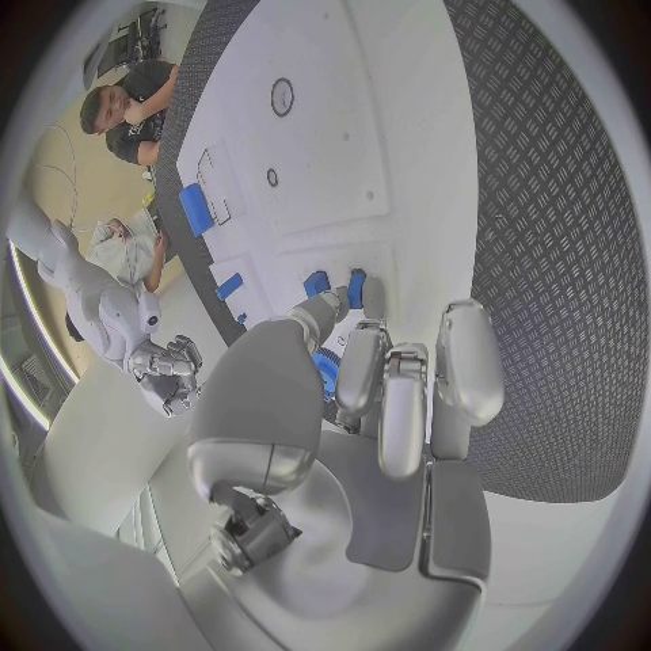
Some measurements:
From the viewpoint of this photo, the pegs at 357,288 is 0.124m away.
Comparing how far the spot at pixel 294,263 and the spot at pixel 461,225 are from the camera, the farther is the spot at pixel 294,263.
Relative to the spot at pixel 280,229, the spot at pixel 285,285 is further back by 0.044m.
